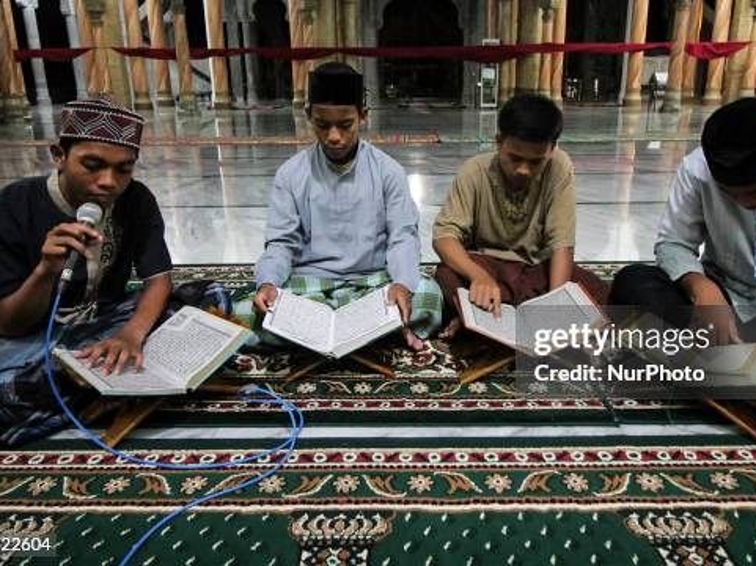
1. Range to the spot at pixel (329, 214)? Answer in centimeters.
That's 216.3 centimeters.
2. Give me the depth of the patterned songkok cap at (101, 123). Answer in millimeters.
1566 millimeters, roughly.
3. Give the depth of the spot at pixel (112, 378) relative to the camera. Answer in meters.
It's roughly 1.596 meters from the lens.
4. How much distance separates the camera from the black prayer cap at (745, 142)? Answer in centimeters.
Looks like 157.7 centimeters.
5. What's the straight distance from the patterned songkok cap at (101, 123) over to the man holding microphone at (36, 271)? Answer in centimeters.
I'd say 33.1 centimeters.
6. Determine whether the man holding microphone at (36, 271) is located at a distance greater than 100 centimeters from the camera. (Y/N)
Y.
